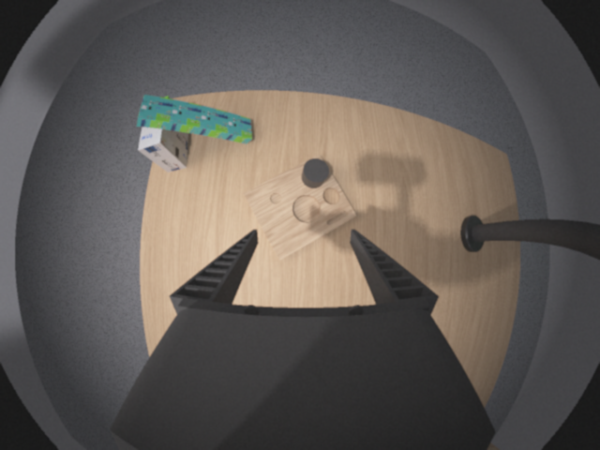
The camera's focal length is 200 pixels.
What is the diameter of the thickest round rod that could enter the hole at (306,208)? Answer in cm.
roughly 4.8 centimeters

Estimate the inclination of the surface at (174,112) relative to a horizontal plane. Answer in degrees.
roughly 41°

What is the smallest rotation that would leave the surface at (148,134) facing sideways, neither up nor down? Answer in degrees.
roughly 90°

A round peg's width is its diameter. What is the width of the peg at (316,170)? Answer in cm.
roughly 4.2 centimeters

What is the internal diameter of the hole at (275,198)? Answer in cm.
roughly 1.9 centimeters

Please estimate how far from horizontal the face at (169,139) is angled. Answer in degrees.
roughly 90°

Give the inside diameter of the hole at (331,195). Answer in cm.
roughly 3.1 centimeters

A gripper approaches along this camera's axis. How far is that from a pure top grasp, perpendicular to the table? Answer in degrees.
roughly 8°

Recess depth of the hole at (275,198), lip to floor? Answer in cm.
roughly 0.5 centimeters

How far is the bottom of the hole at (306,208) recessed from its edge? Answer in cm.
roughly 1.0 centimeters

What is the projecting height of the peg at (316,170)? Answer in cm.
roughly 3.3 centimeters

